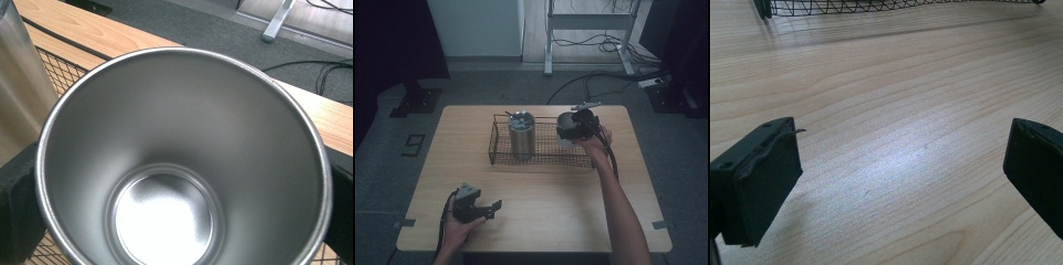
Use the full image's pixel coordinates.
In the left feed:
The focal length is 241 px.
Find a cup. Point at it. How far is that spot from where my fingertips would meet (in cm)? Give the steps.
Where the fingertips would meet: at (171, 146), depth ≈ 11.2 cm
Cup: at (177, 166), depth ≈ 12.0 cm
Ahead = object depth − fingertip depth = 12.0 − 11.2 = 0.8 cm
Right of the fingertips ≈ 0.4 cm
Down from the fingertips ≈ 1.0 cm
Total distance = √(ahead² + right² + down²) = √(0.8² + 0.4² + 1.0²) = 1.3 cm
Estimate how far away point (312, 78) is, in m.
1.233
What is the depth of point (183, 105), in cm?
9.5
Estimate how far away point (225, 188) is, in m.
0.102
